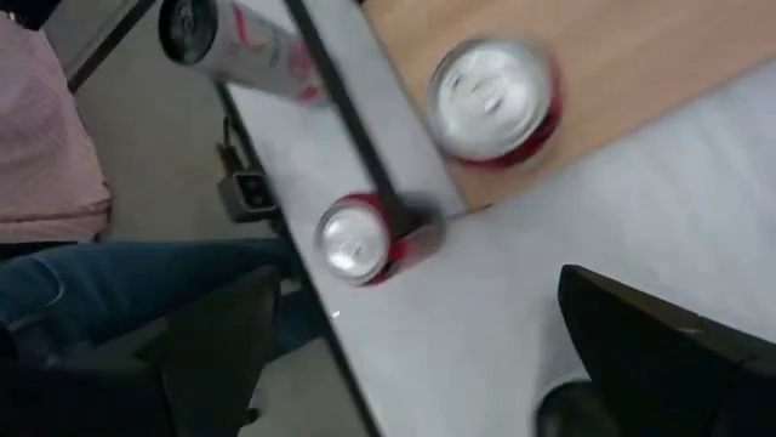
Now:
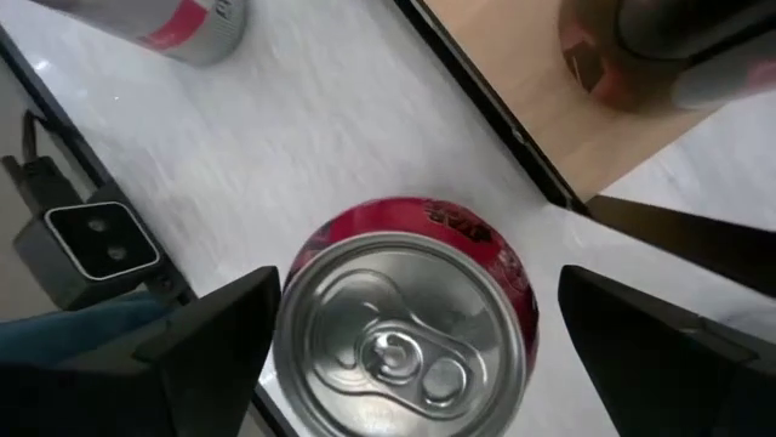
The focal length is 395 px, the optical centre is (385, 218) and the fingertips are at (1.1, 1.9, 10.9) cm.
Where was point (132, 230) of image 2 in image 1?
[265, 189]
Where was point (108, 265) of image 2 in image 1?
[254, 204]
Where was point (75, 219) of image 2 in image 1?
[244, 180]
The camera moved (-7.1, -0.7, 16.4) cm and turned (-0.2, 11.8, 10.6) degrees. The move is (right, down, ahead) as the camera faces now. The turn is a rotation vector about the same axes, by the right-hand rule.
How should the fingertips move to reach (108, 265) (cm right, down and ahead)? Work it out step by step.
In image 1: (254, 204)
Lens distortion: small
Corrected for the turn = (254, 204) rotated by (0.2, -11.8, -10.6) degrees = (156, 236)
Shift in x = 156 - 108 = 48 px
Pixels from centre = 156 - 385 = -229 px
Depth = (focal length * move right - pixels from centre * move ahead) / shift = (395 * (-7.1) - (-229) * 16.4) / 48 = (-2804.5 - (-3755.6)) / 48 = 951.1 / 48 = 19.8 cm
Right of the camera ≈ -14.1 cm
Down from the camera ≈ 2.4 cm
Offset = (right, down, depth) - fingertips = (-14.1, 2.4, 19.8) - (1.1, 1.9, 10.9) = (-15.2, 0.5, 8.9) cm
Between the fingers? no
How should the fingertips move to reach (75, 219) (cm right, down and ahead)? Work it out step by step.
In image 1: (244, 180)
Lens distortion: small
Corrected for the turn = (244, 180) rotated by (0.2, -11.8, -10.6) degrees = (138, 212)
Shift in x = 138 - 75 = 63 px
Pixels from centre = 138 - 385 = -247 px
Depth = (focal length * move right - pixels from centre * move ahead) / shift = (395 * (-7.1) - (-247) * 16.4) / 63 = (-2804.5 - (-4050.8)) / 63 = 1246.3 / 63 = 19.8 cm
Right of the camera ≈ -15.7 cm
Down from the camera ≈ 0.0 cm
Offset = (right, down, depth) - fingertips = (-15.7, 0.0, 19.8) - (1.1, 1.9, 10.9) = (-16.8, -1.9, 8.9) cm
Between the fingers? no
